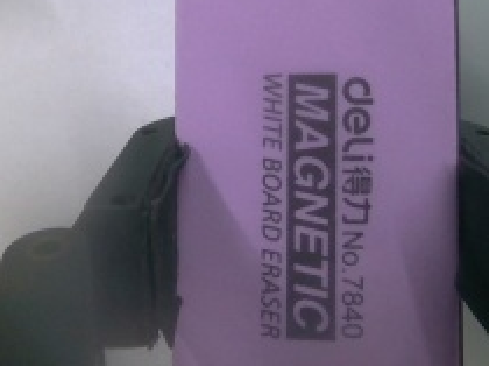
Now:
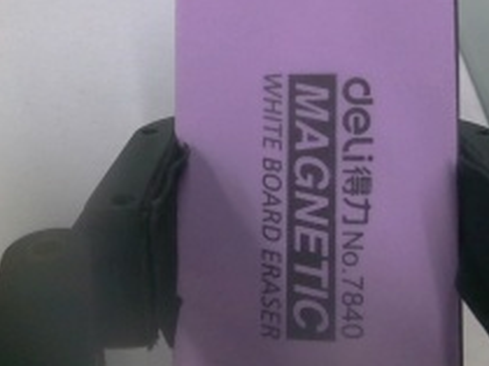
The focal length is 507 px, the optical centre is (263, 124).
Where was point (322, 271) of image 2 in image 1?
moved
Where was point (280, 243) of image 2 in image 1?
moved
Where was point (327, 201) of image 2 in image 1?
moved
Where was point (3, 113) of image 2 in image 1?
out of view
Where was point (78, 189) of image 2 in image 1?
out of view
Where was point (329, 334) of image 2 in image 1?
moved
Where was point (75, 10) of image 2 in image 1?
out of view
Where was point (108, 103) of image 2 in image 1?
out of view
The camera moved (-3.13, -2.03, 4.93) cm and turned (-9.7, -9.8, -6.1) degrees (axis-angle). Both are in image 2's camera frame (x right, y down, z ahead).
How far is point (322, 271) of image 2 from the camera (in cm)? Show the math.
Same point in image 1: it moved, so can't triangulate
Estimated depth ≈ 8.7 cm
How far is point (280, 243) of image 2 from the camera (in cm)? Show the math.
Same point in image 1: it moved, so can't triangulate
Estimated depth ≈ 8.8 cm
